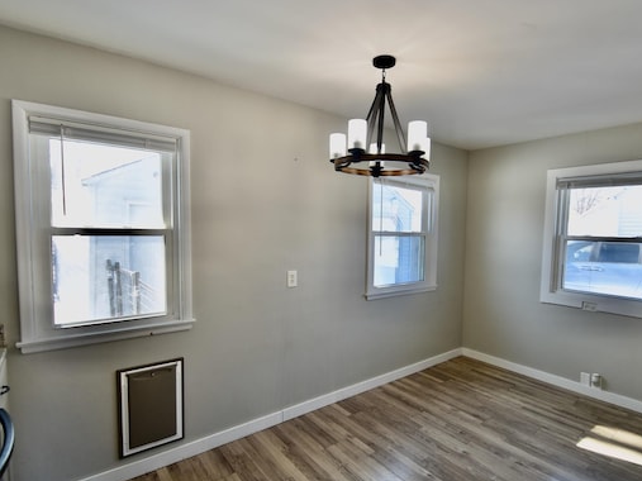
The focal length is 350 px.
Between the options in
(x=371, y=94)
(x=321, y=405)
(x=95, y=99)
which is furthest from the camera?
(x=321, y=405)

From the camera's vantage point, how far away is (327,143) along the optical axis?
3.00 meters

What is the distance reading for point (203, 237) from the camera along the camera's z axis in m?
2.44

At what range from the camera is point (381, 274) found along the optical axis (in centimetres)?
344

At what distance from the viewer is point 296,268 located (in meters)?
2.87

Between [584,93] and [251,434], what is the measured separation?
3432 mm

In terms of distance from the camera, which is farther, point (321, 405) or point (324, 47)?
point (321, 405)

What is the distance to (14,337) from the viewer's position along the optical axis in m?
1.95

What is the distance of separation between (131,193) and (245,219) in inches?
27.7

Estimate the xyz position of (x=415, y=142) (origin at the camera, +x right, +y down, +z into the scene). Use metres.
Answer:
(0.46, -0.47, 1.65)

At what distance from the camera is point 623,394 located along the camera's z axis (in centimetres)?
290

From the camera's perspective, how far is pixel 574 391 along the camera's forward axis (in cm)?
320

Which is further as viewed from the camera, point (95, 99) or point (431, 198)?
point (431, 198)

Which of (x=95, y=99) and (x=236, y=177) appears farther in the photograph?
(x=236, y=177)

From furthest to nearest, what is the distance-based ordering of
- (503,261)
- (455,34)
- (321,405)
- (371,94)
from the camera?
(503,261) → (321,405) → (371,94) → (455,34)

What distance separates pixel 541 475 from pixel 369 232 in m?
2.18

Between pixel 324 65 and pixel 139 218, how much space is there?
4.79 feet

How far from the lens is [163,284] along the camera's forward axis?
236 cm

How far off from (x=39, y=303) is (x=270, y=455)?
1662 millimetres

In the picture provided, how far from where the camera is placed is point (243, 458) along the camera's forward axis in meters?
2.41

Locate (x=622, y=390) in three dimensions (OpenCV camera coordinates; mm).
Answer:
(2721, 1353, 2910)

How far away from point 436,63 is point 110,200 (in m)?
2.06

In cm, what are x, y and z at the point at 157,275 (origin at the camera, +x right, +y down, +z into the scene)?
(-102, 22, 235)
